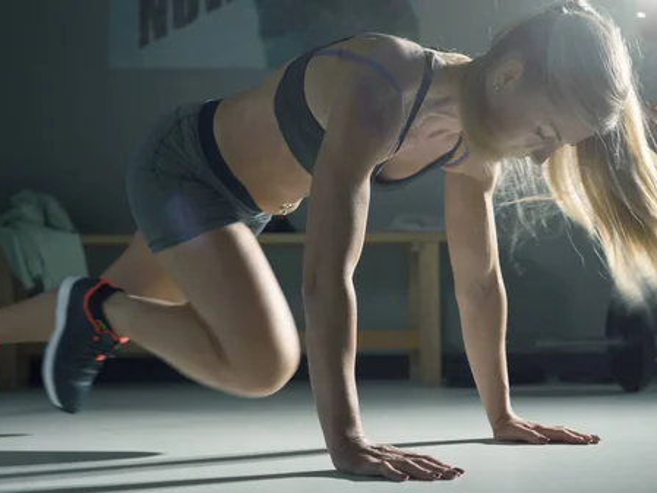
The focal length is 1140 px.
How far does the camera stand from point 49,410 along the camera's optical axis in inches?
126

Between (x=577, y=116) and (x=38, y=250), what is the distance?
2.80m

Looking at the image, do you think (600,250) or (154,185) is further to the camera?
(600,250)

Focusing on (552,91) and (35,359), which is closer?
(552,91)

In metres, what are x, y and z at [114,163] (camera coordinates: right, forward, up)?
(-0.90, 4.76, 0.35)

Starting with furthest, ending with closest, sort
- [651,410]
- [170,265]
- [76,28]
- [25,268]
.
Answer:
[76,28], [25,268], [651,410], [170,265]

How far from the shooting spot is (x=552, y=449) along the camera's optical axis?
2.05 m

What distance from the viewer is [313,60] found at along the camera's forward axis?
6.21ft

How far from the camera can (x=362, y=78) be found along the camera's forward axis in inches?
67.2

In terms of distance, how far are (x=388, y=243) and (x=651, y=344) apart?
3.96 ft

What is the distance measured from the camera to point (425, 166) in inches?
77.3

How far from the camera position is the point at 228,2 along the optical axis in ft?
15.7

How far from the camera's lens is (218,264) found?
6.71ft

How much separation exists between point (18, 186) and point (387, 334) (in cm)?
169

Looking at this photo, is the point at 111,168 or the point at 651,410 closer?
the point at 651,410

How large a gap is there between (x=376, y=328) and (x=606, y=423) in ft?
7.20

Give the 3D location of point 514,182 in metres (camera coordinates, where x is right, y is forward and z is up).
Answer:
(0.37, 2.24, 0.13)

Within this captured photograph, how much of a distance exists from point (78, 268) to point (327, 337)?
2.65 m

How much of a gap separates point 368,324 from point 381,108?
314 centimetres

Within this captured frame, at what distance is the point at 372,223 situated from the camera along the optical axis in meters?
4.81

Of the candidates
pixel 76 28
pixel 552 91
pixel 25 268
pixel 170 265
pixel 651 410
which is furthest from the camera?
pixel 76 28

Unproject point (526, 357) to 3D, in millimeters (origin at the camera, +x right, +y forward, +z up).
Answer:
(737, 4250, -415)

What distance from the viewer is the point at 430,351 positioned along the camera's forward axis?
169 inches
